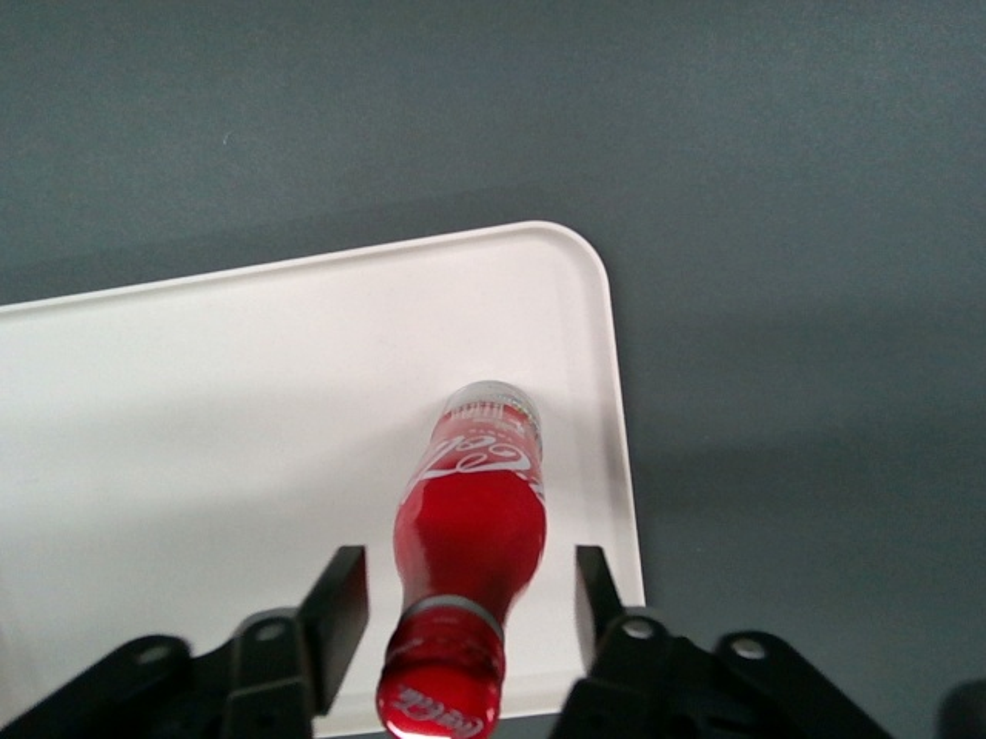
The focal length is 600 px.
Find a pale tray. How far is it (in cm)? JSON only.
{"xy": [230, 417], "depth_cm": 30.8}
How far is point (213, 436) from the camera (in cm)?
31.1
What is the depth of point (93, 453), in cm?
31.4
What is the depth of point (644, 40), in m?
0.27
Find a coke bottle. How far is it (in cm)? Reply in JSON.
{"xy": [469, 516], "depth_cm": 16.7}
